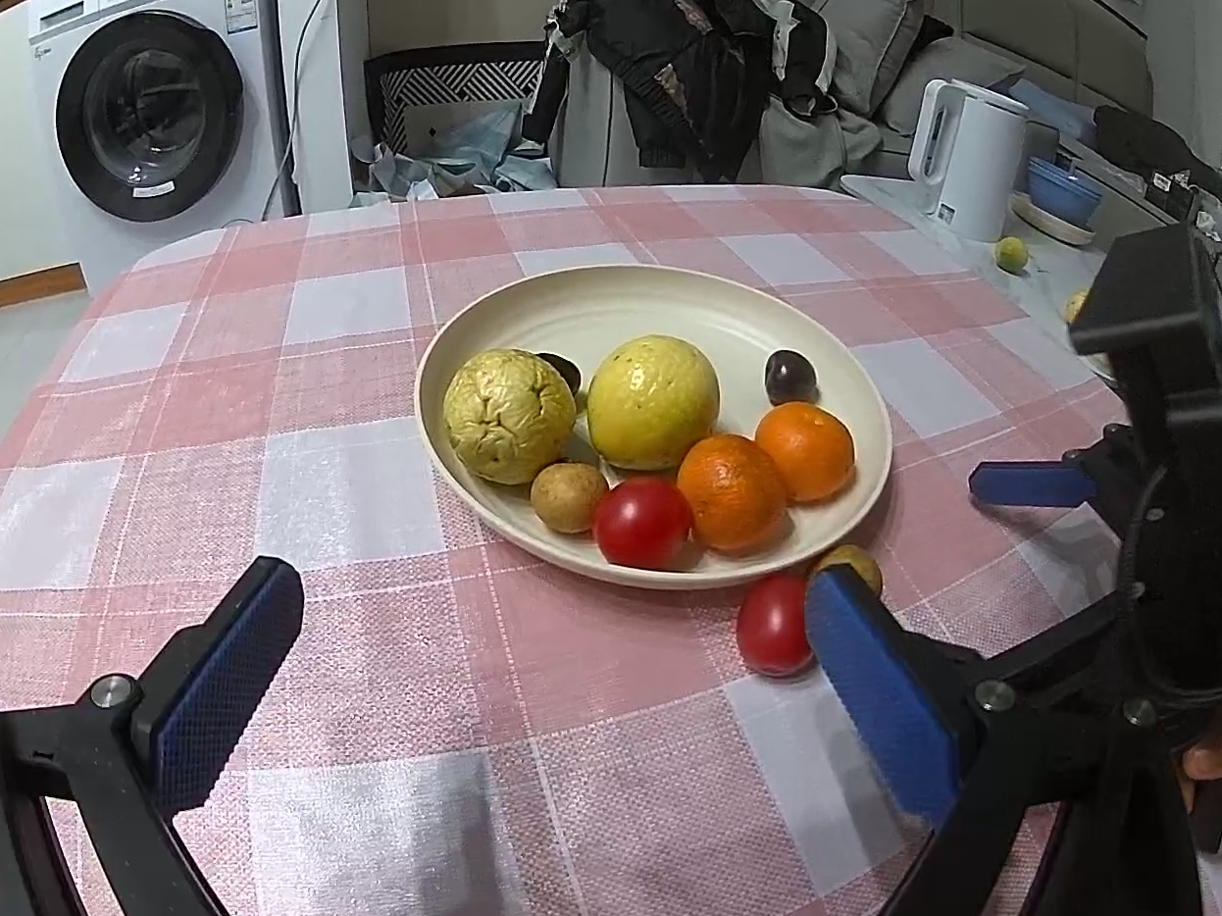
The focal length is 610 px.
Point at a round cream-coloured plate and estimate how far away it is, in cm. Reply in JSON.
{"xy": [577, 315], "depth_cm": 30.7}
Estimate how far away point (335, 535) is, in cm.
20.7
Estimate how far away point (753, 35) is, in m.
1.013
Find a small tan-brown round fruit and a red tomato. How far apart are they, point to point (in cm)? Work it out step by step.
Small tan-brown round fruit: at (566, 492), depth ≈ 19.5 cm
Red tomato: at (642, 519), depth ≈ 18.0 cm
Gap in the image plane ≈ 2.4 cm
Depth gap = 19.5 - 18.0 = 1.5 cm
Straight-line distance = sqrt(gap in the image plane^2 + depth gap^2) = sqrt(2.4^2 + 1.5^2) = 2.8 cm
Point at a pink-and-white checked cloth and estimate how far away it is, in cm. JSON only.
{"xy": [511, 802], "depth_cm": 13.5}
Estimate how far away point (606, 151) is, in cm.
107.5
